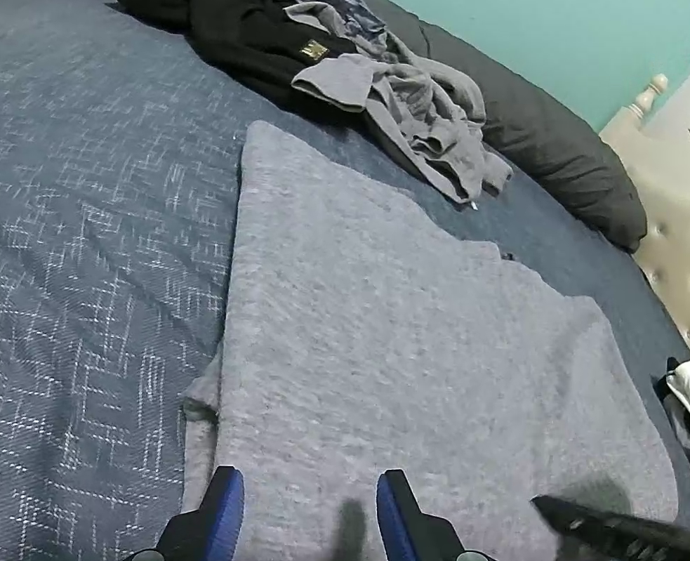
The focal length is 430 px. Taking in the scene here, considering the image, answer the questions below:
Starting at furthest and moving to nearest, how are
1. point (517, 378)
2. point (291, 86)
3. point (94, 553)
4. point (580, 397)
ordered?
point (291, 86)
point (580, 397)
point (517, 378)
point (94, 553)

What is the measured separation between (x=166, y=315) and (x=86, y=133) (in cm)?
15.4

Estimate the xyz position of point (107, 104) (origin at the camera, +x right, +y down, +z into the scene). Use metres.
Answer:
(-0.167, -0.138, 0.266)

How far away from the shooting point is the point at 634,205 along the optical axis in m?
0.954

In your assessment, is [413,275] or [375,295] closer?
[375,295]

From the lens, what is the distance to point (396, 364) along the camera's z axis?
218mm

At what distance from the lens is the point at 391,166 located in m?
0.475

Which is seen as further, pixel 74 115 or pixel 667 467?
pixel 667 467

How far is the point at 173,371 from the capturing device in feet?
0.536

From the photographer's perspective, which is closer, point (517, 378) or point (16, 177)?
point (16, 177)

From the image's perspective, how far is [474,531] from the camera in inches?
6.59

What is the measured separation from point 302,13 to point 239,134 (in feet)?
1.048

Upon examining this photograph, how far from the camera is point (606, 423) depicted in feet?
1.112

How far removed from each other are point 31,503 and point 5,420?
3.1 cm

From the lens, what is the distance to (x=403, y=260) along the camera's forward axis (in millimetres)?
302

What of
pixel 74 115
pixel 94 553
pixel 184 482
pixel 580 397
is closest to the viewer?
pixel 94 553

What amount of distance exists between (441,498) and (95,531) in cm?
14.3

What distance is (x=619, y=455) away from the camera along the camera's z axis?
311mm

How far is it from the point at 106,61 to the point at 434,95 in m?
0.422

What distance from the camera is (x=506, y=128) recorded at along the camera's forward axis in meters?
0.818

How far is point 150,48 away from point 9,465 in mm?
423

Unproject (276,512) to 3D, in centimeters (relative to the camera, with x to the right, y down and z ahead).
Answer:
(-2.2, 7.4, 12.4)

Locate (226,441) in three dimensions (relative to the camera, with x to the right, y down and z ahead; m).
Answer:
(-0.039, 0.052, 0.131)
